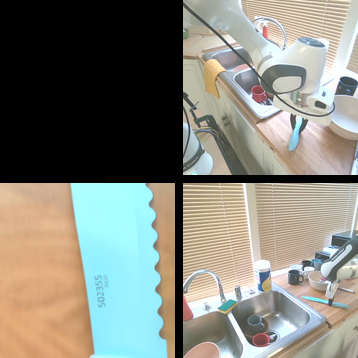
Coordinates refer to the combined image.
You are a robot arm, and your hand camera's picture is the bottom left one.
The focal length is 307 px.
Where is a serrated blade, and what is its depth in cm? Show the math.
Pixel: (116, 249)
Opposite edges: (83, 267), (158, 258)
Size in the image = sqrt((158 - 83)**2 + (267 - 258)**2) = 76 px
Real size ~ 3.5 cm
Distance from the camera = focal length * real size / size in the image = 307 * 3.5 / 76 = 14.1 cm
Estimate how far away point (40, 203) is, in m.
0.148
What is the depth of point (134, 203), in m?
0.145
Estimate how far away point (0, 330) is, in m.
0.146
